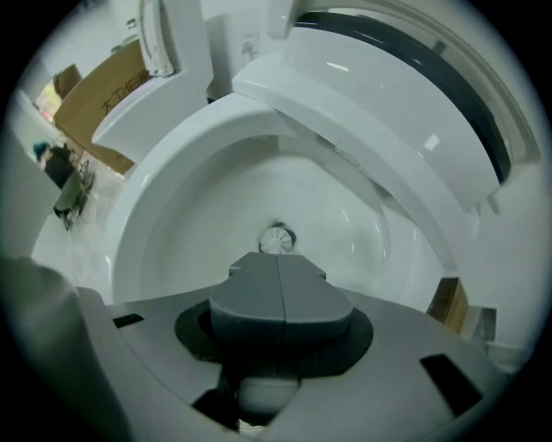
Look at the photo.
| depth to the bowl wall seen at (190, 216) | 0.208 metres. |
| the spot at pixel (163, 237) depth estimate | 0.166 metres. |
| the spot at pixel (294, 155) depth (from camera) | 0.236 metres. |
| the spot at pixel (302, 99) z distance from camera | 0.117 metres. |
